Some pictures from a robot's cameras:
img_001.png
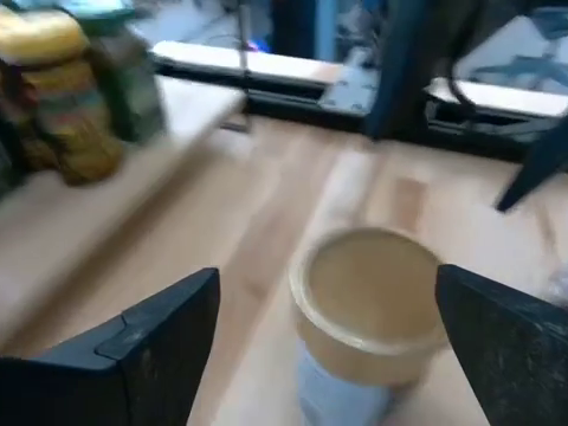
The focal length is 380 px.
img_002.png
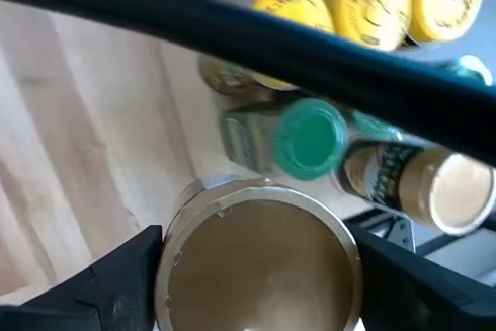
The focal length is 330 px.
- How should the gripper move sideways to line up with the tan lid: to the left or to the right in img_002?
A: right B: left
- A
